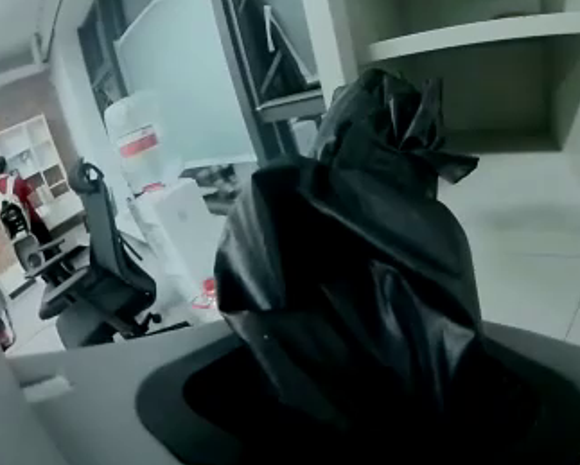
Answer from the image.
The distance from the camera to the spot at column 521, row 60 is 0.339 m.
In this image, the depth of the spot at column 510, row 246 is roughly 0.228 m.
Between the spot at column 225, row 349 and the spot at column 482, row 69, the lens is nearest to the spot at column 225, row 349.
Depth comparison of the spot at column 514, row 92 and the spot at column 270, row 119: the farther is the spot at column 270, row 119.
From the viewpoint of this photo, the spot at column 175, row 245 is 1.365 m away.
